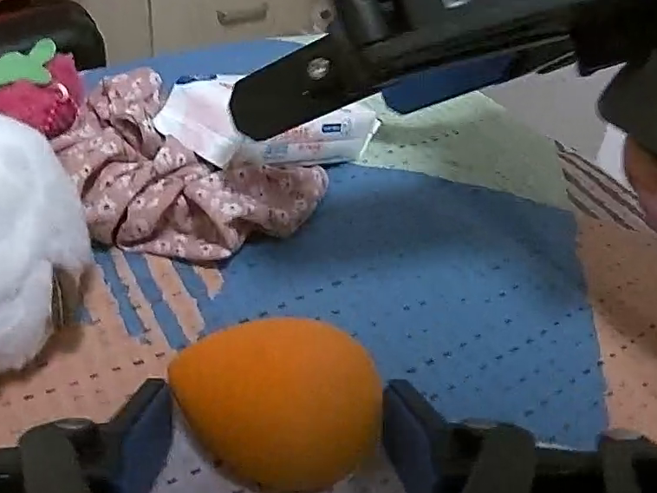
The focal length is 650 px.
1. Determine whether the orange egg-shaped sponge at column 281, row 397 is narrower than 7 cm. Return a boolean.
true
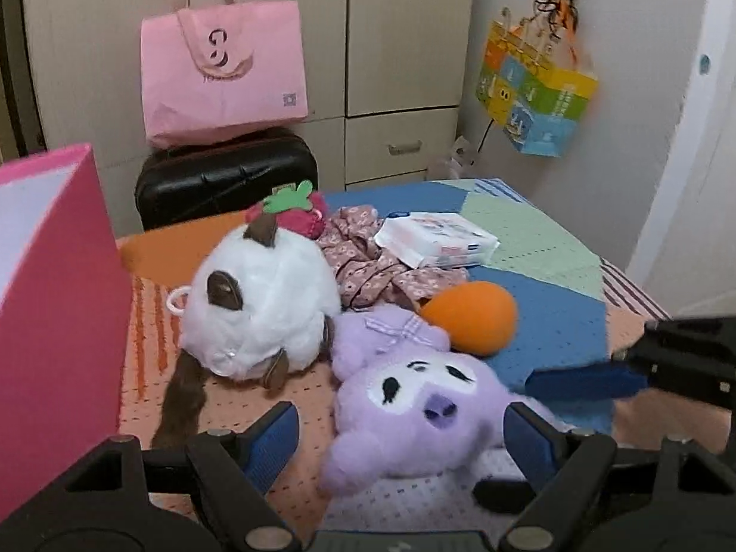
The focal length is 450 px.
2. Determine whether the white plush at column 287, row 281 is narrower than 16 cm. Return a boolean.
true
